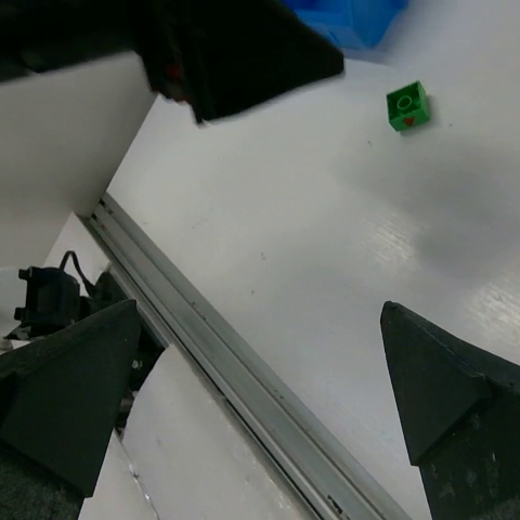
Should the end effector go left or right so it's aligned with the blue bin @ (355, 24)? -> The blue bin @ (355, 24) is positioned to the gripper's right.
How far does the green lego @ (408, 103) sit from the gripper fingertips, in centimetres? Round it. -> The straight-line distance between the gripper tips and the green lego @ (408, 103) is 31 centimetres.
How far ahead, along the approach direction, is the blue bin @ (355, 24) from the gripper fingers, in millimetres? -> The approach depth from the fingertips to the blue bin @ (355, 24) is about 348 millimetres.
